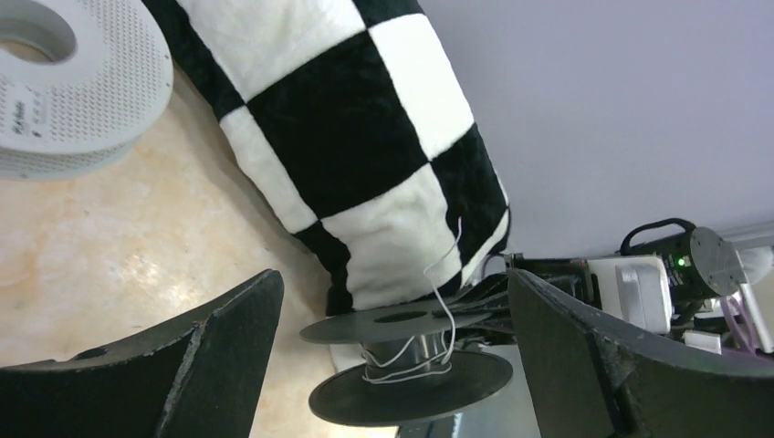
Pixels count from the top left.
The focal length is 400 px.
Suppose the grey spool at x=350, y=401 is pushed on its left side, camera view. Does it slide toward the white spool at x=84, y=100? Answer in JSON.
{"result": "no"}

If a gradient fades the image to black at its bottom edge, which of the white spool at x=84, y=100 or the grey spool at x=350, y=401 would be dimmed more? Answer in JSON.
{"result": "the grey spool"}

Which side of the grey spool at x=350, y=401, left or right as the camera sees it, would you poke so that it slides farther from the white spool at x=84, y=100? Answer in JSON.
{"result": "left"}

